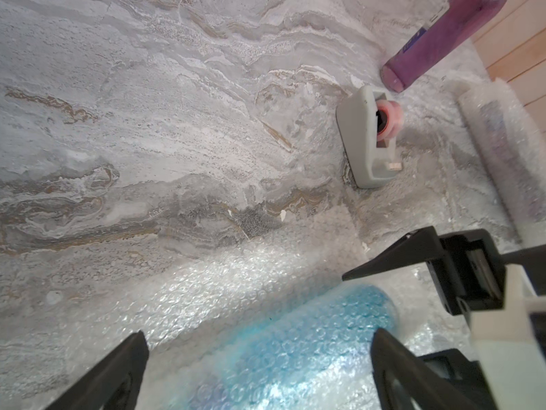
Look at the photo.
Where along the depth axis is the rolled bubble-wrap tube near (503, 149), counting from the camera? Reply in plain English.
The distance from the camera to the rolled bubble-wrap tube near (503, 149) is 421 millimeters.

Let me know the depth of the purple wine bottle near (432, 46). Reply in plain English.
In camera coordinates, the purple wine bottle near (432, 46) has a depth of 344 millimeters.

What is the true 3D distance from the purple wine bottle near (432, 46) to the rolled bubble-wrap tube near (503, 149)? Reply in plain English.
Measured in 3D, the distance from the purple wine bottle near (432, 46) to the rolled bubble-wrap tube near (503, 149) is 219 millimeters.

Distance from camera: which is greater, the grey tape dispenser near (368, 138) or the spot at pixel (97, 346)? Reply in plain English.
Comparing the grey tape dispenser near (368, 138) with the spot at pixel (97, 346), the object at greater depth is the grey tape dispenser near (368, 138).

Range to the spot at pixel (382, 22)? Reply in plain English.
Seen from the camera, the spot at pixel (382, 22) lies at a depth of 445 millimeters.

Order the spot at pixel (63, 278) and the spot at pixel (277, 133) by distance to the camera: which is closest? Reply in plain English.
Looking at the spot at pixel (63, 278) and the spot at pixel (277, 133), the camera sits closer to the spot at pixel (63, 278).

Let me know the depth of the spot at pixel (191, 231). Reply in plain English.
The spot at pixel (191, 231) is at a depth of 220 millimeters.

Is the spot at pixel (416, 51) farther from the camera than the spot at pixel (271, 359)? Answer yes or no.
Yes.

